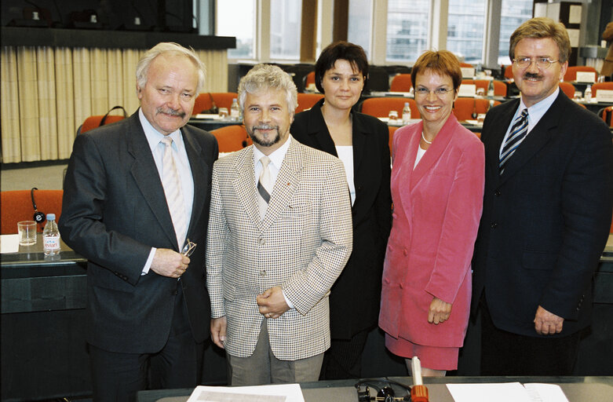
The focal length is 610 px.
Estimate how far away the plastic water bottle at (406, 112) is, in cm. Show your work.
Edges: (406, 102), (406, 123)
Actual size ≈ 25.3 cm
Apparent size = 123 − 102 = 21 px
Depth = focal length × actual size ÷ apparent size = 610 × 25.3 ÷ 21 = 734.9 cm
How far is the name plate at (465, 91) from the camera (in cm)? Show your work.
Edges: (458, 90), (476, 90)
Actual size ≈ 23.6 cm
Apparent size = 476 − 458 = 18 px
Depth = focal length × actual size ÷ apparent size = 610 × 23.6 ÷ 18 = 799.8 cm
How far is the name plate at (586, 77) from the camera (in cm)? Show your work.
Edges: (575, 76), (595, 77)
Actual size ≈ 35.7 cm
Apparent size = √((595 − 575)² + (77 − 76)²) = 20 px
Depth = focal length × actual size ÷ apparent size = 610 × 35.7 ÷ 20 = 1088.8 cm
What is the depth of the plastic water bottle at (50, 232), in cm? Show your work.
Edges: (49, 213), (52, 256)
Actual size ≈ 19.2 cm
Apparent size = √((52 − 49)² + (256 − 213)²) = 43 px
Depth = focal length × actual size ÷ apparent size = 610 × 19.2 ÷ 43 = 272.4 cm
